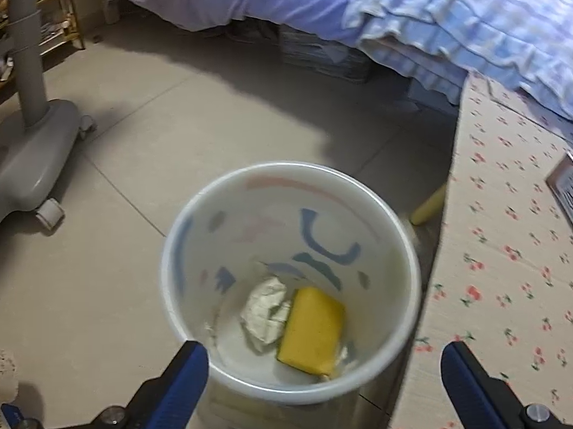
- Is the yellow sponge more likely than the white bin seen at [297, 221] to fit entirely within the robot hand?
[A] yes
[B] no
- A
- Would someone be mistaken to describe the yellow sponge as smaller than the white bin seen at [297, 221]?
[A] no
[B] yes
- A
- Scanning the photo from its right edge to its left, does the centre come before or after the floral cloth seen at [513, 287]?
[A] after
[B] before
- A
